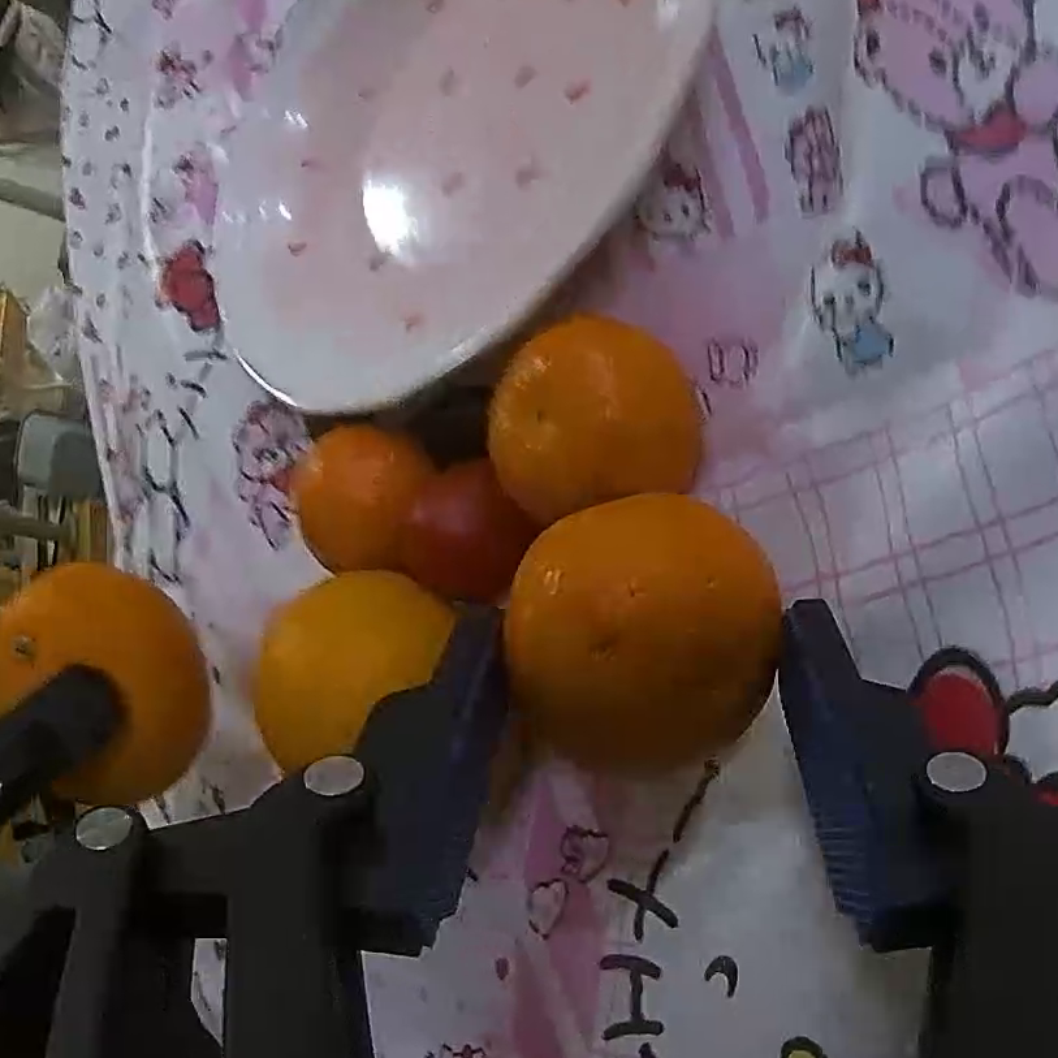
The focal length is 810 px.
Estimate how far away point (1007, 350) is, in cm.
12.4
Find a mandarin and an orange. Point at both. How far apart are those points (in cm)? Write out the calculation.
Mandarin: at (640, 648), depth ≈ 10.1 cm
Orange: at (345, 673), depth ≈ 14.7 cm
Difference across the image ≈ 6.3 cm
Depth difference = 14.7 - 10.1 = 4.6 cm
Straight-line distance = sqrt(difference across the image^2 + depth difference^2) = sqrt(6.3^2 + 4.6^2) = 7.8 cm
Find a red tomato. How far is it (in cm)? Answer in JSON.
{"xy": [469, 532], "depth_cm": 16.3}
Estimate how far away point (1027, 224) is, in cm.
12.4
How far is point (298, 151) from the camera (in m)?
0.26
